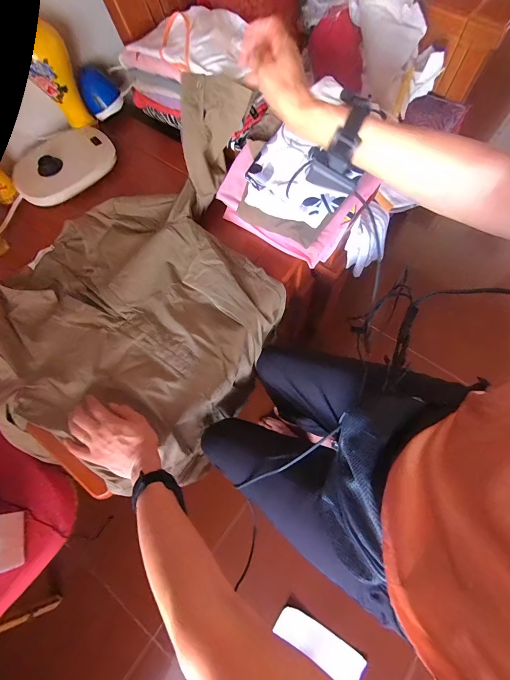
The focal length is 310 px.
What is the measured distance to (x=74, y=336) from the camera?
1.852ft

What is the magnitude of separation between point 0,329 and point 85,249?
21.3 centimetres

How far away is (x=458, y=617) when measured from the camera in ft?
0.621

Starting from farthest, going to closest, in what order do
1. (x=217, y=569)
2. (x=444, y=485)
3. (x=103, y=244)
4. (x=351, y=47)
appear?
(x=351, y=47)
(x=103, y=244)
(x=217, y=569)
(x=444, y=485)

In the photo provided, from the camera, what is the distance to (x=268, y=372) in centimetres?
65.1

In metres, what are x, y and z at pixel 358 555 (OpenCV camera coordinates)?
(0.132, 0.276, 0.400)

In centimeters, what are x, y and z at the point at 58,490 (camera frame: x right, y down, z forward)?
(-40.1, 30.8, 63.9)

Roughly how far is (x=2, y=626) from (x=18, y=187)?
106.0cm

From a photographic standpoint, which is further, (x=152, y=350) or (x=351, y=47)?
(x=351, y=47)

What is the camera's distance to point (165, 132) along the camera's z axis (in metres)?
0.730

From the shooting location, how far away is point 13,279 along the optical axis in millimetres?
601

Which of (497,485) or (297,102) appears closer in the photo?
(497,485)

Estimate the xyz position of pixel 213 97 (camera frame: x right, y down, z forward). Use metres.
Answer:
(-0.071, -0.409, 0.527)

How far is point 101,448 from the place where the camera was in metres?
0.474

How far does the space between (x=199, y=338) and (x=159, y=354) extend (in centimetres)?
7.6

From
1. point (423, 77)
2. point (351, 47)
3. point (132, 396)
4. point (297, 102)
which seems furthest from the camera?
point (423, 77)

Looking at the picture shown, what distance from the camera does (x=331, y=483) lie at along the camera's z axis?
448 millimetres

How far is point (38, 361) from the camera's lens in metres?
0.546

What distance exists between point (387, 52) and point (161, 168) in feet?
2.016

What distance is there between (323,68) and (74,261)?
78.2 centimetres

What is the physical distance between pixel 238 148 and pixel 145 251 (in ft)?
0.908

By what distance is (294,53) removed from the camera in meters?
0.373

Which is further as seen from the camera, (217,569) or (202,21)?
(202,21)
